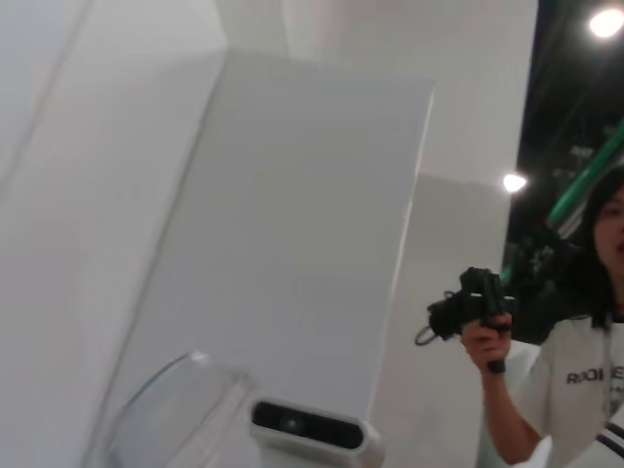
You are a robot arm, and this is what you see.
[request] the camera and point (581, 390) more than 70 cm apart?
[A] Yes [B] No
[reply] A
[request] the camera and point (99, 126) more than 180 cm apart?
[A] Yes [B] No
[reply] B
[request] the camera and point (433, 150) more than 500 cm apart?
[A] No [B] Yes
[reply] A
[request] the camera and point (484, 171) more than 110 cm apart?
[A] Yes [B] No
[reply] A
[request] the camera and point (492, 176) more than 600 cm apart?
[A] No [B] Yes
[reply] A
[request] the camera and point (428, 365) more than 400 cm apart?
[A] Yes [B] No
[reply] B
